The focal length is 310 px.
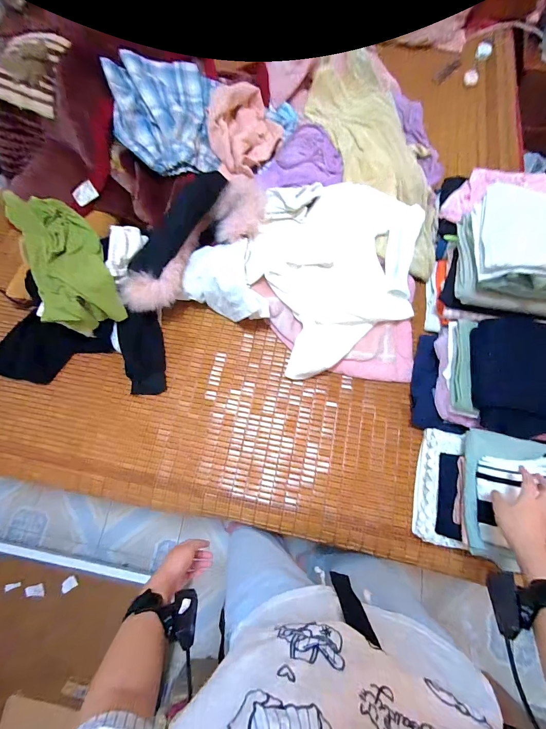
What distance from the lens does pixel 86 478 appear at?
81.0cm

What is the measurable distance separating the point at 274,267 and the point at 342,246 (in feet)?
0.74

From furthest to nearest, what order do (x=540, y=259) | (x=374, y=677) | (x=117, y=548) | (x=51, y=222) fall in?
1. (x=117, y=548)
2. (x=51, y=222)
3. (x=540, y=259)
4. (x=374, y=677)

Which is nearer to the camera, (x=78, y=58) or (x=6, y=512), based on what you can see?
(x=78, y=58)

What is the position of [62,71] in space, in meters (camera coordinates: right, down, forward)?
(-0.573, -0.798, 0.849)

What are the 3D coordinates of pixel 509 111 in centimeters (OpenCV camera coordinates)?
(86.0, -92.0, 113.4)

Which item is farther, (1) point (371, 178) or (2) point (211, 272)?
(1) point (371, 178)

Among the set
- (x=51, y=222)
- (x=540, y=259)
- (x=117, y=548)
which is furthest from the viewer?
(x=117, y=548)

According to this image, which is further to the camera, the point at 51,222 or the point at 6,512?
the point at 6,512

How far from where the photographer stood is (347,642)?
11.89 inches

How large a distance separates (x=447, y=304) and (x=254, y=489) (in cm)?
69.3

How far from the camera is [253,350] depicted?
884 millimetres

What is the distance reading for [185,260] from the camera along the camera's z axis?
2.810ft

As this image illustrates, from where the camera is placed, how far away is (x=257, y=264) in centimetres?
84.6

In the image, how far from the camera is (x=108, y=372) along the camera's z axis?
0.90 meters

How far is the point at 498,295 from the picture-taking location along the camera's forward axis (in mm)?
711

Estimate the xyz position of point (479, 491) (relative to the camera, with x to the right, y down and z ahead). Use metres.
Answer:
(0.409, 0.252, 0.616)

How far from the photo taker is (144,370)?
34.15 inches

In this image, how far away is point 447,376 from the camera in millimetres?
720

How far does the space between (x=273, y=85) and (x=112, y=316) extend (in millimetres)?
982

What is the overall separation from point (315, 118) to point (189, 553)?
50.76 inches

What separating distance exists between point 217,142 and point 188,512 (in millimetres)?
1037

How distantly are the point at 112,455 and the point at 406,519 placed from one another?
0.75m
